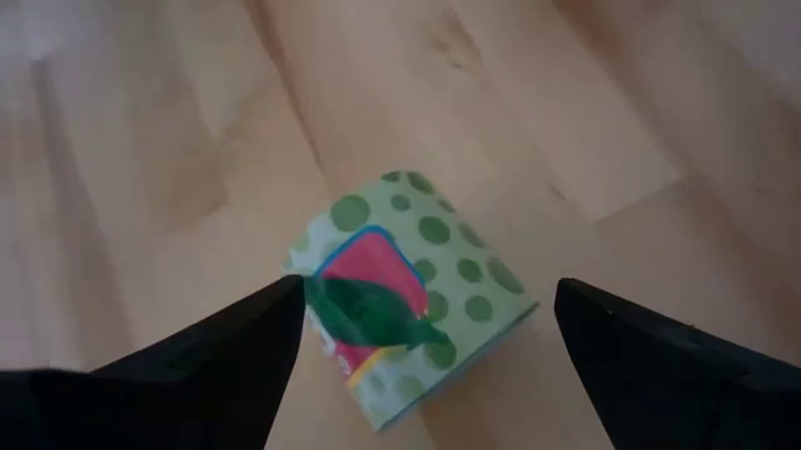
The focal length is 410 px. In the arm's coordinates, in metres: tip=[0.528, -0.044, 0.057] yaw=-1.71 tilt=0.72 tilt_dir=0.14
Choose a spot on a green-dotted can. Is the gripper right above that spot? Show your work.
Green-dotted can: at (391, 239)
Going straight down, the gripper lands at: (440, 299)
Gap right in the image ≈ -0.012 m
Gap up in the image ≈ 0.016 m
Image right, in the arm's axes = (cos(yaw), sin(yaw)) = (cos(-1.71), sin(-1.71)) = (-0.139, -0.990)
Image up, in the arm's axes = (-sin(yaw), cos(yaw)) = (0.990, -0.139)
Move = gap right × image right + gap up × image up = -0.012 × (-0.139, -0.990) + 0.016 × (0.990, -0.139) = (0.018, 0.010) m
Goal = tip + move = (0.528, -0.044) + (0.018, 0.010) = (0.546, -0.034) m
Distance to move = √(0.018² + 0.010²) = 0.021 m
Lined up (within 0.02 m)? 0.021 ≥ 0.02, so no
